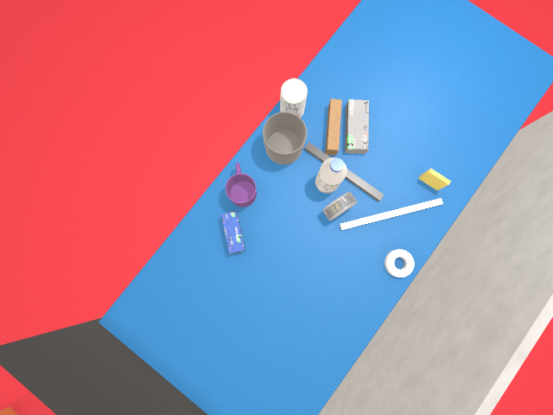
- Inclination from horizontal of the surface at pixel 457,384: 90°
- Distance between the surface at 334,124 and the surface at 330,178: 19.0 centimetres
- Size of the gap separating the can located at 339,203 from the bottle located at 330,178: 2.6 centimetres
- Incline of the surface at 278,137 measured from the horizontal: 0°
